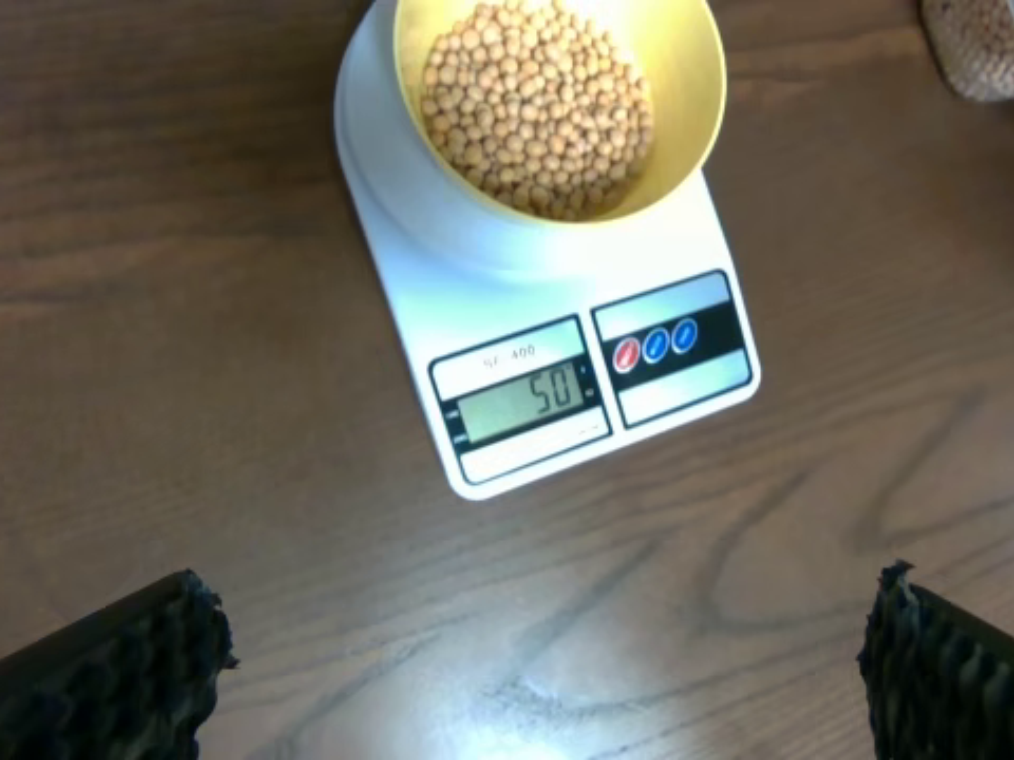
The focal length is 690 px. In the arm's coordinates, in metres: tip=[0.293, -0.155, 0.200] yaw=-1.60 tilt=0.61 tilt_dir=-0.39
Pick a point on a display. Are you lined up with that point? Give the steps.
Display: at (541, 393)
Going straight down, the gripper lands at: (433, 511)
Gap right in the image ≈ 0.043 m
Gap up in the image ≈ 0.050 m
Image right, in the arm's axes = (cos(yaw), sin(yaw)) = (cos(-1.60), sin(-1.60)) = (-0.029, -1.000)
Image up, in the arm's axes = (-sin(yaw), cos(yaw)) = (1.000, -0.029)
Move = gap right × image right + gap up × image up = 0.043 × (-0.029, -1.000) + 0.050 × (1.000, -0.029) = (0.049, -0.044) m
New position = tip + move = (0.293, -0.155) + (0.049, -0.044) = (0.342, -0.199) m
Length of the move = √(0.049² + (-0.044)²) = 0.066 m
Lined up (within 0.02 m)? 0.066 ≥ 0.02, so no
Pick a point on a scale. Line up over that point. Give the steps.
Scale: at (575, 330)
Going straight down, the gripper lands at: (433, 511)
Gap right in the image ≈ 0.056 m
Gap up in the image ≈ 0.078 m
Image right, in the arm's axes = (cos(yaw), sin(yaw)) = (cos(-1.60), sin(-1.60)) = (-0.029, -1.000)
Image up, in the arm's axes = (-sin(yaw), cos(yaw)) = (1.000, -0.029)
Move = gap right × image right + gap up × image up = 0.056 × (-0.029, -1.000) + 0.078 × (1.000, -0.029) = (0.076, -0.058) m
New position = tip + move = (0.293, -0.155) + (0.076, -0.058) = (0.369, -0.213) m
Length of the move = √(0.076² + (-0.058)²) = 0.096 m
Lined up already (within 0.02 m)? 0.096 ≥ 0.02, so no
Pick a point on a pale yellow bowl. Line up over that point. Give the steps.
Pale yellow bowl: at (683, 112)
Going straight down, the gripper lands at: (433, 511)
Gap right in the image ≈ 0.086 m
Gap up in the image ≈ 0.158 m
Image right, in the arm's axes = (cos(yaw), sin(yaw)) = (cos(-1.60), sin(-1.60)) = (-0.029, -1.000)
Image up, in the arm's axes = (-sin(yaw), cos(yaw)) = (1.000, -0.029)
Move = gap right × image right + gap up × image up = 0.086 × (-0.029, -1.000) + 0.158 × (1.000, -0.029) = (0.156, -0.091) m
New position = tip + move = (0.293, -0.155) + (0.156, -0.091) = (0.449, -0.246) m
Length of the move = √(0.156² + (-0.091)²) = 0.181 m
Lined up already (within 0.02 m)? 0.181 ≥ 0.02, so no
